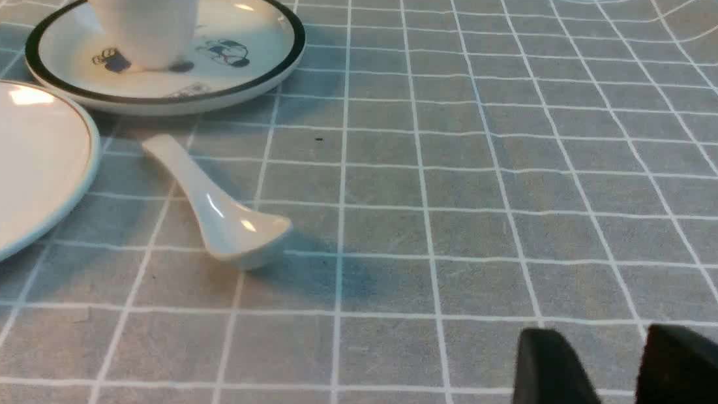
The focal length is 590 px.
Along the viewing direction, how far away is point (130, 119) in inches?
15.6
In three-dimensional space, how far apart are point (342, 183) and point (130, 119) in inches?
5.9
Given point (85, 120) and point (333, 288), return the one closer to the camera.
point (333, 288)
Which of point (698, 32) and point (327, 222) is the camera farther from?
point (698, 32)
